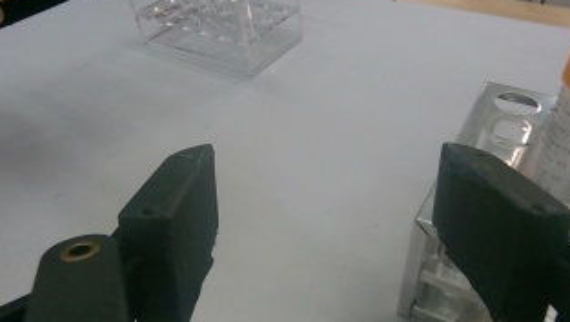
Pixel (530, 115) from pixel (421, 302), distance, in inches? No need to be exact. Looks like 4 in.
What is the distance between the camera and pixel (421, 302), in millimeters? It's 175 mm away.
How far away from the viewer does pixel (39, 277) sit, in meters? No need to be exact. 0.06 m, roughly.
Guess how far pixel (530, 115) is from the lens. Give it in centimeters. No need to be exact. Depth: 17 cm.
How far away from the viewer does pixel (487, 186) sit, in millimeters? That's 81 mm.
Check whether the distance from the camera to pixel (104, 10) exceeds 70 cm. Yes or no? No.
